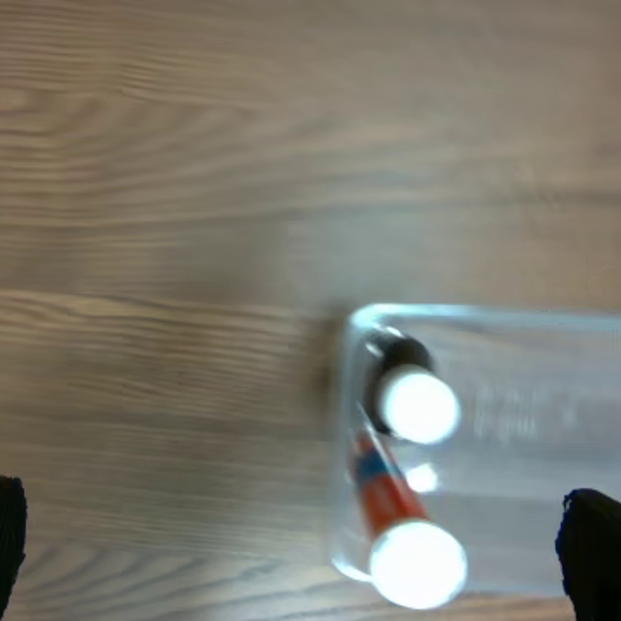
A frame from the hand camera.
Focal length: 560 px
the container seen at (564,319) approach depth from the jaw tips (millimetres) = 246
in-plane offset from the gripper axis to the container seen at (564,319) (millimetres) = right by 174 / down by 89
